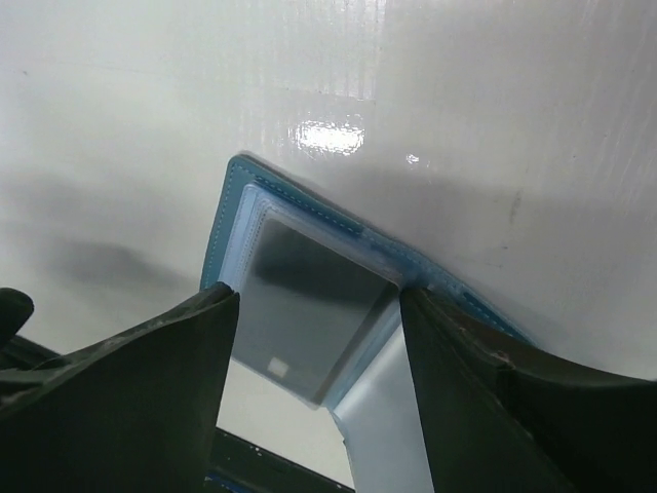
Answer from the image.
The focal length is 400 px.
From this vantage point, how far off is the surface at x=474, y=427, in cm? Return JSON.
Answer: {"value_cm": 7.9}
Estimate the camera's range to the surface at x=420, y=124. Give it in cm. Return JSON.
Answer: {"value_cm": 12.4}
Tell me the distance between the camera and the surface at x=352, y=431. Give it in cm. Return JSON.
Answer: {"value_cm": 20.5}
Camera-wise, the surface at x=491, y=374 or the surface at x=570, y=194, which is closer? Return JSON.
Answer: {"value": "surface at x=491, y=374"}
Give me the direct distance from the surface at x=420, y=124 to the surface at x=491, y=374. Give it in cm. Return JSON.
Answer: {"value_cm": 8.1}
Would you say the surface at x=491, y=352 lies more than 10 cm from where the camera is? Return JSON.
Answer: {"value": false}
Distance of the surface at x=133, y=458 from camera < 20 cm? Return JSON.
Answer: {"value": true}
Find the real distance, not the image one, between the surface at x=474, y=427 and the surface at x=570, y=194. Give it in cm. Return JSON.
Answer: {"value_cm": 7.8}
